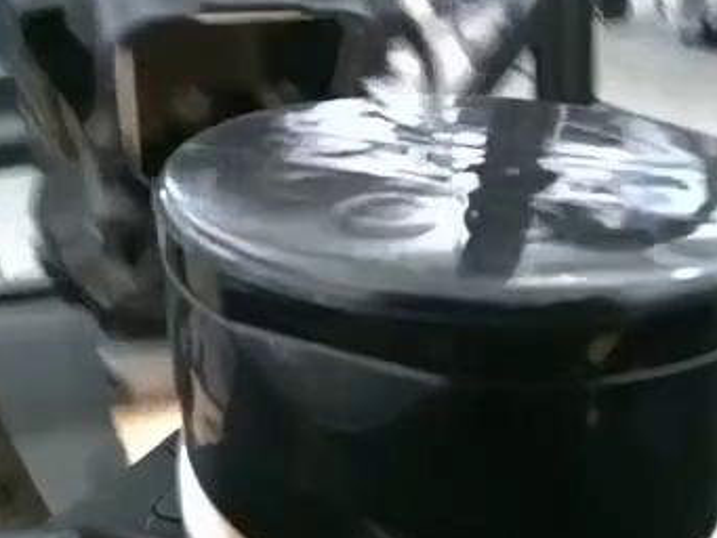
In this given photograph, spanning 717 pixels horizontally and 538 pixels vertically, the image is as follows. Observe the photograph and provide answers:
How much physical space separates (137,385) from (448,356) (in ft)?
0.377

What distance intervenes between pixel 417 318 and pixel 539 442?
13mm

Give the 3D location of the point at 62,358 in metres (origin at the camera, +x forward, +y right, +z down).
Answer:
(0.126, -0.056, 0.017)

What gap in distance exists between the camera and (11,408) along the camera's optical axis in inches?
4.60

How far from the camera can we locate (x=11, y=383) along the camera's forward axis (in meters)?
0.117

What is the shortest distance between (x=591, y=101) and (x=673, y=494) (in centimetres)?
48.6

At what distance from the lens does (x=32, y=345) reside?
0.401ft

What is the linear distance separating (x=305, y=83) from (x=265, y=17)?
1.9cm

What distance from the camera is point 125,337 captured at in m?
0.149

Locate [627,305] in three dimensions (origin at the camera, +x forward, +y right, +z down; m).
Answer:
(0.046, 0.018, 0.002)

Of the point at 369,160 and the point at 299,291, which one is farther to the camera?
the point at 369,160

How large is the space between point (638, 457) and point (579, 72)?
1.562 feet

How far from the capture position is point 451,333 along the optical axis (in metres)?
0.045

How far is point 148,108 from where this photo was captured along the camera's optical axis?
0.418 feet

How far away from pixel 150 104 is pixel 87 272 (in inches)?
1.78

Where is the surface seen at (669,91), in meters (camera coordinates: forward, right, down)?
(3.588, 1.609, -0.922)

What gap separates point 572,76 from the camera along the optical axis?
1.579 ft

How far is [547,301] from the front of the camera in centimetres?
4.5

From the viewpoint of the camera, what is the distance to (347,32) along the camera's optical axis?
0.421 ft

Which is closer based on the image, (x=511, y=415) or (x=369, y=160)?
(x=511, y=415)
